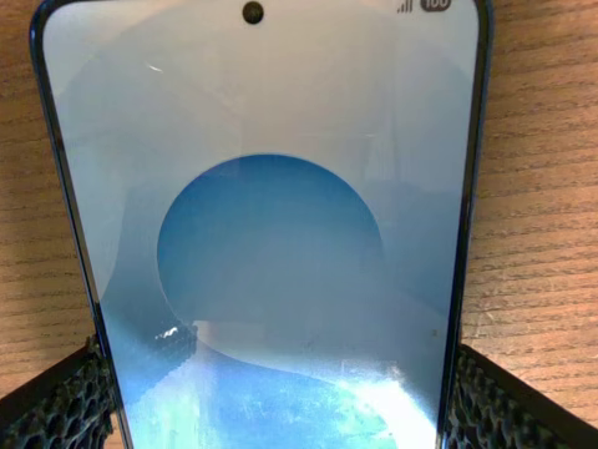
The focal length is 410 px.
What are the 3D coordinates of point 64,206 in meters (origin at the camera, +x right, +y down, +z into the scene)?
(-0.049, -0.004, 0.082)

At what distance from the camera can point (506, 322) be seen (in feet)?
0.308

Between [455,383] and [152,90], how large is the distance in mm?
85

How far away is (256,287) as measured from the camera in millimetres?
80

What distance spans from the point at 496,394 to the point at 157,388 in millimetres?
68

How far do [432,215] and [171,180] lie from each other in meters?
0.048

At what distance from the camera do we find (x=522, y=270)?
0.293ft

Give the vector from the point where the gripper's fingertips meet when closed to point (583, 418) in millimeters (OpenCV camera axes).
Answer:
(77, 15, 9)

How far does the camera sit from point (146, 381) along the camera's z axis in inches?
3.43

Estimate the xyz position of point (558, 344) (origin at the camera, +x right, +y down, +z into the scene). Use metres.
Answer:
(0.061, 0.028, 0.096)

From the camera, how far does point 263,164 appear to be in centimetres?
7.2

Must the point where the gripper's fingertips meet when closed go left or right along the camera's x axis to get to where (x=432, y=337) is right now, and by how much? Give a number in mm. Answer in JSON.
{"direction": "right", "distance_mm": 32}

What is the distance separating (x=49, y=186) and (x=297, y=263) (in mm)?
53

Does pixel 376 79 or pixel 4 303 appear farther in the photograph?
pixel 4 303

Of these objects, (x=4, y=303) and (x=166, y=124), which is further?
(x=4, y=303)

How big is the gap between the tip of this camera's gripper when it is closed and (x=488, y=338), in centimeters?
5.0

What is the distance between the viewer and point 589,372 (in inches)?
3.91

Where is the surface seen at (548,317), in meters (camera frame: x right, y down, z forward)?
(0.057, 0.021, 0.094)

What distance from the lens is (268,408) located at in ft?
0.293

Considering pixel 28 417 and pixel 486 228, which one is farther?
pixel 486 228

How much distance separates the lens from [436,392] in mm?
88

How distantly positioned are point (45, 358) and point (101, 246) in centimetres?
4.0

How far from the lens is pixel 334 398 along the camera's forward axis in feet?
0.290
